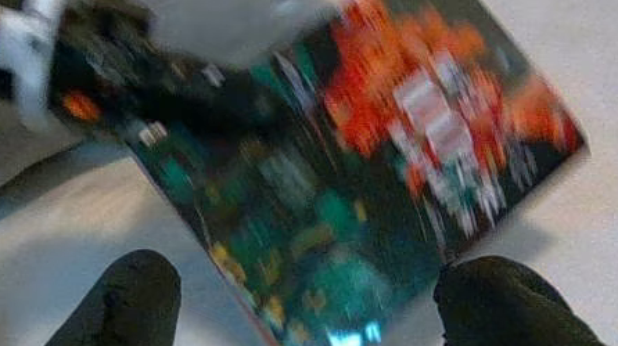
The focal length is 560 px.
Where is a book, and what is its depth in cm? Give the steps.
Position in the image: (428, 126)
Endpoints: (288, 44), (443, 262)
Size in the image = sqrt((443 - 288)**2 + (262 - 44)**2) = 267 px
True size ~ 13.8 cm
Distance = focal length * true size / size in the image = 560 * 13.8 / 267 = 28.9 cm
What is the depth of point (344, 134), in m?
0.289
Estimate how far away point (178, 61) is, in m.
0.253
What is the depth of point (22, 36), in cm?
23.2
